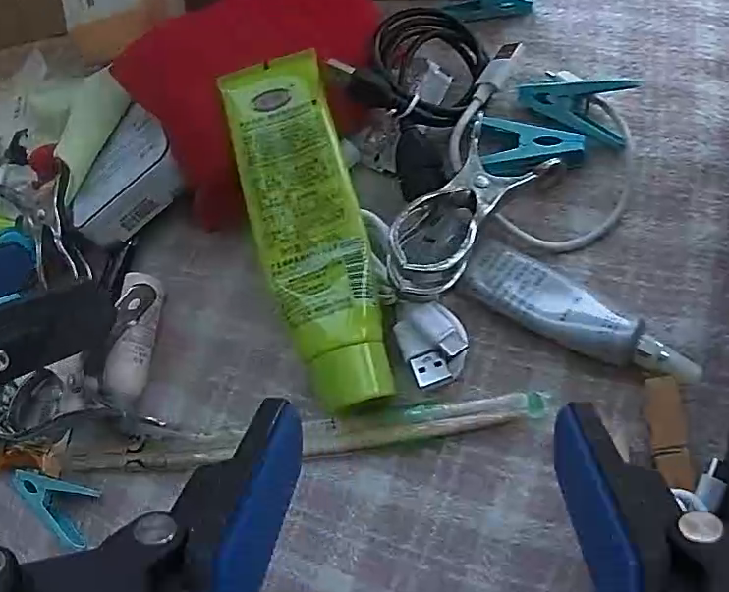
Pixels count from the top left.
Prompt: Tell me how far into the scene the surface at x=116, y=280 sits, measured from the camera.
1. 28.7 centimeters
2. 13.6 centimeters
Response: 1

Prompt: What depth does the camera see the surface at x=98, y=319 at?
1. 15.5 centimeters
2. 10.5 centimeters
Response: 1

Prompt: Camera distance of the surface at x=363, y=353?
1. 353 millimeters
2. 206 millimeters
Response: 2

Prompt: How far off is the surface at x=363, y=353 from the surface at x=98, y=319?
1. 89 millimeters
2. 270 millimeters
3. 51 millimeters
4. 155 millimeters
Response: 1

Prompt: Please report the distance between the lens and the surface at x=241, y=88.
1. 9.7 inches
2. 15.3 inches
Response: 1

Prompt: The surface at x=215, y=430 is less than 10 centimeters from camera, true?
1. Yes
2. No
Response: 2

